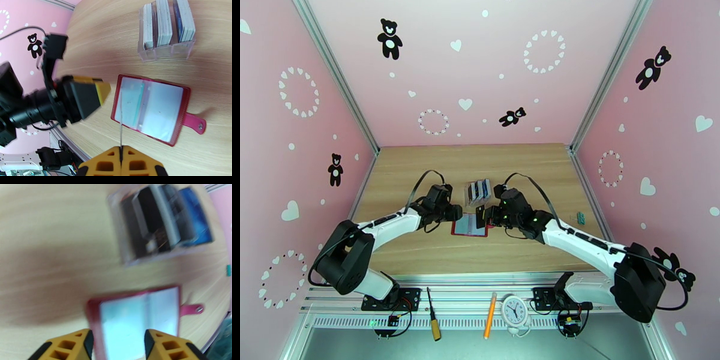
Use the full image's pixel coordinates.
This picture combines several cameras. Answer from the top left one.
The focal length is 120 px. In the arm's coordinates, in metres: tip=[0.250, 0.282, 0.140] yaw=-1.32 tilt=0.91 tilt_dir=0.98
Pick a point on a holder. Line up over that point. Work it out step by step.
Holder: at (150, 109)
Spot straight below the gripper: (170, 128)
Offset right in the image ≈ -0.038 m
Offset up in the image ≈ 0.034 m
Image right, in the arm's axes = (cos(yaw), sin(yaw)) = (cos(-1.32), sin(-1.32)) = (0.248, -0.969)
Image up, in the arm's axes = (-sin(yaw), cos(yaw)) = (0.969, 0.248)
Move = offset right × image right + offset up × image up = -0.038 × (0.248, -0.969) + 0.034 × (0.969, 0.248) = (0.024, 0.045) m
New position = tip + move = (0.250, 0.282) + (0.024, 0.045) = (0.274, 0.327) m
Length of the move = √(0.024² + 0.045²) = 0.051 m
Already lined up (within 0.02 m)? 0.051 ≥ 0.02, so no
